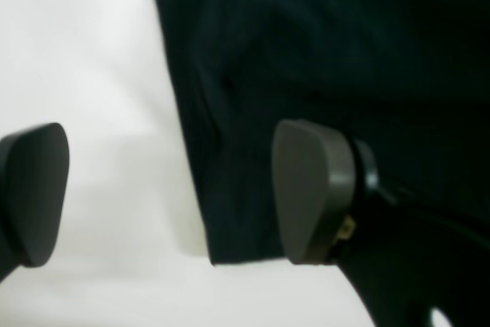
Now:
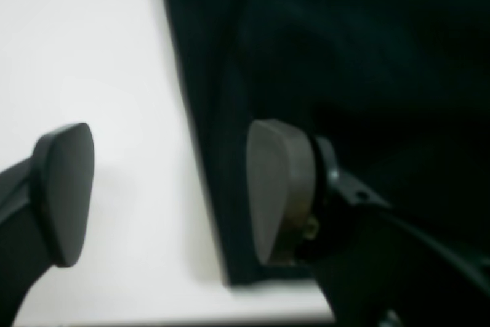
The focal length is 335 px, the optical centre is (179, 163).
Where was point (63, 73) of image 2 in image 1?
[92, 214]
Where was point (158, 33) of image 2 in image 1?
[182, 200]
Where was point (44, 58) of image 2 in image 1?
[74, 197]
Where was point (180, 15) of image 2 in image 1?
[204, 188]
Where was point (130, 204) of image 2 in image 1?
out of view
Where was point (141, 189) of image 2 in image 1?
out of view
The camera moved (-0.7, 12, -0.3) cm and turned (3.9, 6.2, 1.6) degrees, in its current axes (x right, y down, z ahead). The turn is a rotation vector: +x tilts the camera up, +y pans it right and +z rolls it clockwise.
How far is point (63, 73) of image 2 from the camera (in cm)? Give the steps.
Same point in image 1: (92, 214)
Lens distortion: small
With the camera's turn undone = (92, 214) rotated by (-3.9, -6.2, -1.6) degrees = (52, 243)
Parallax in y = 243 - 73 = 170 px
Pixels from centre = 243 - 163 = 80 px
Depth = (focal length · move down - pixels from centre · move ahead) / parallax = (335 · 12 - 80 · (-0.3)) / 170 = (4020 - (-24)) / 170 = 4044 / 170 = 23.8 cm
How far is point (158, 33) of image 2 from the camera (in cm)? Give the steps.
Same point in image 1: (182, 200)
Lens distortion: small
With the camera's turn undone = (182, 200) rotated by (-3.9, -6.2, -1.6) degrees = (147, 224)
Parallax in y = 224 - 33 = 191 px
Pixels from centre = 224 - 163 = 61 px
Depth = (focal length · move down - pixels from centre · move ahead) / parallax = (335 · 12 - 61 · (-0.3)) / 191 = (4020 - (-18.3)) / 191 = 4038.3 / 191 = 21.1 cm
